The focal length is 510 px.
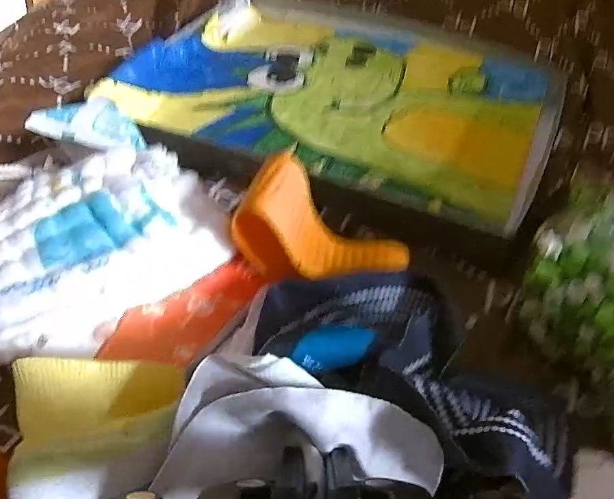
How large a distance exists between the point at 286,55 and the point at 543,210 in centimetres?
30.1

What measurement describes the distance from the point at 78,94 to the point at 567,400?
43.8cm

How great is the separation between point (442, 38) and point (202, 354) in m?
0.398

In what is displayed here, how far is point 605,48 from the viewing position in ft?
1.386

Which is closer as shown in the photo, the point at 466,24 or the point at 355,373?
the point at 355,373

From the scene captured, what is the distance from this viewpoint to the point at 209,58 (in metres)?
0.483

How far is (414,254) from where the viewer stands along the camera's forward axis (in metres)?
0.296

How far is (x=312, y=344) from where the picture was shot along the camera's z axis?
17.7 cm

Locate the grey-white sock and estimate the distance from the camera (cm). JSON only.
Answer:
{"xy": [307, 415], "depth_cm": 13.7}

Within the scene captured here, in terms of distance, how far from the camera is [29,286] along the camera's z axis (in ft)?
0.618

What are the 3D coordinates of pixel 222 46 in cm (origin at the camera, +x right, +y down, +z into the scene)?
(-8.7, -21.5, 49.6)

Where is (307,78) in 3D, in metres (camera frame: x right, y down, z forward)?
(0.000, -0.158, 0.449)

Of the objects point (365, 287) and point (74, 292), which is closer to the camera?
point (74, 292)

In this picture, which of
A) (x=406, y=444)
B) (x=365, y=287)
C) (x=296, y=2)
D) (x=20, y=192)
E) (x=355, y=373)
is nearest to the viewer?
(x=406, y=444)

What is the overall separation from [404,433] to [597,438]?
117 millimetres

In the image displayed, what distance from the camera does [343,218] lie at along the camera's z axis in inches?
12.36

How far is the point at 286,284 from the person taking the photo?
0.214 m

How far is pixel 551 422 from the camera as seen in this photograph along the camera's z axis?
0.537 ft
